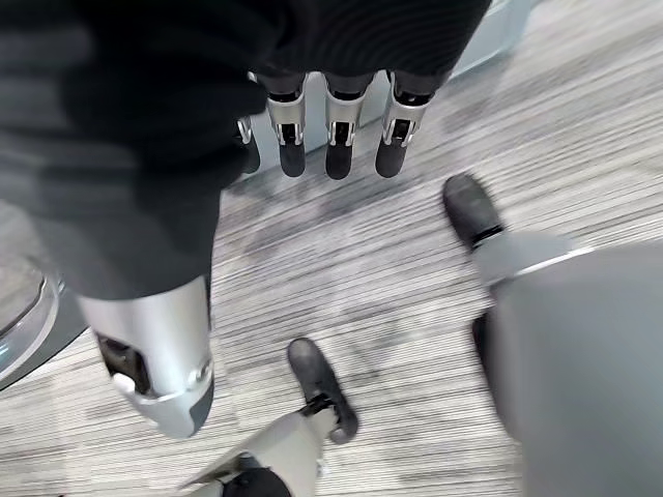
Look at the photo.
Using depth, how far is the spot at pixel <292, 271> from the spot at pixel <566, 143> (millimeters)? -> ~458mm
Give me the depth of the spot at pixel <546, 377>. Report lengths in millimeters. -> ~139mm
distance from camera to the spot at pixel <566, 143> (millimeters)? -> ~467mm
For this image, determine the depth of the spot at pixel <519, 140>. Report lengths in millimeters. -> ~484mm
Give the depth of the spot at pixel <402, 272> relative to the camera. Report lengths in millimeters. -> ~527mm
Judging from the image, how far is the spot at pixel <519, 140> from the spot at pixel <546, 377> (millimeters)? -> ~464mm
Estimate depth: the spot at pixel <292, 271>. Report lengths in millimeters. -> ~584mm
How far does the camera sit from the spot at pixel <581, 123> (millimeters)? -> ~462mm
